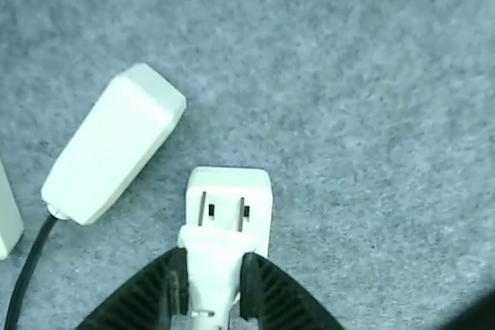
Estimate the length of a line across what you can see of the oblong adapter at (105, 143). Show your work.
Actual size ≈ 2.1 cm
Endpoints: (80, 126), (142, 169)
Size in the image = √((142 − 80)² + (169 − 126)²) = 75 px
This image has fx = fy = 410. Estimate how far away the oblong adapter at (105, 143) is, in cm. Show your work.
Distance = focal length × actual size / size in the image = 410 × 2.1 / 75 = 11.5 cm
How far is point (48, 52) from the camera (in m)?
0.136
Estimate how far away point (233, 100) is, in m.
0.142
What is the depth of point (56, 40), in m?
0.134
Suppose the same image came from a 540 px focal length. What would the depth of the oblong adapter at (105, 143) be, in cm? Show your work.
Distance = focal length × actual size / size in the image = 540 × 2.1 / 75 = 15.1 cm
